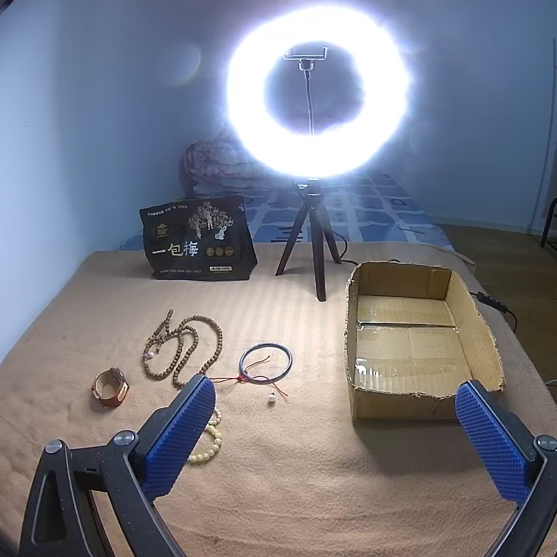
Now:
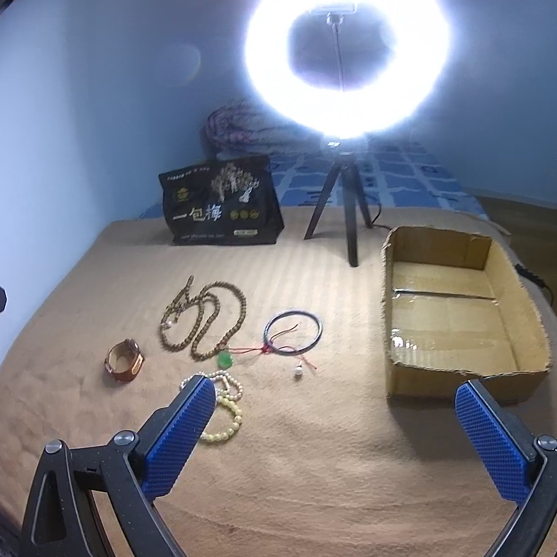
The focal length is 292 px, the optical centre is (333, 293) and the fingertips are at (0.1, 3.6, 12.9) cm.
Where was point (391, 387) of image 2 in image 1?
[355, 411]
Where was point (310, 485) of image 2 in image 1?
[286, 499]
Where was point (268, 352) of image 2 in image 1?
[244, 381]
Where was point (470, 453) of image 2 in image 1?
[434, 466]
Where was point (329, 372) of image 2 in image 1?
[299, 399]
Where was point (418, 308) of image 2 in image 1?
[382, 339]
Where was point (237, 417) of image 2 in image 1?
[217, 440]
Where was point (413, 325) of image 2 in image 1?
[377, 354]
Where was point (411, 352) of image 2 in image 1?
[374, 378]
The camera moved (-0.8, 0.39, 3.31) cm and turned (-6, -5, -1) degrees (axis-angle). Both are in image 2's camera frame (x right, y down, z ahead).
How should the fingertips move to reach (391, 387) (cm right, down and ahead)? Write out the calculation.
In image 1: (355, 411)
Lens distortion: too large to triangulate
Depth by eye ~ 25.4 cm
Right of the camera ~ 5.3 cm
Down from the camera ~ 8.6 cm
Offset = (right, down, depth) - fingertips = (5.3, 8.6, 25.4) - (0.1, 3.6, 12.9) = (5.2, 5.0, 12.5) cm
Between the fingers? no
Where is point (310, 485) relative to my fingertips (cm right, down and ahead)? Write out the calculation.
In image 1: (286, 499)
Lens distortion: too large to triangulate
Depth by eye ~ 21.0 cm
Right of the camera ~ -1.9 cm
Down from the camera ~ 16.5 cm
Offset = (right, down, depth) - fingertips = (-1.9, 16.5, 21.0) - (0.1, 3.6, 12.9) = (-2.0, 12.9, 8.1) cm
Between the fingers? no
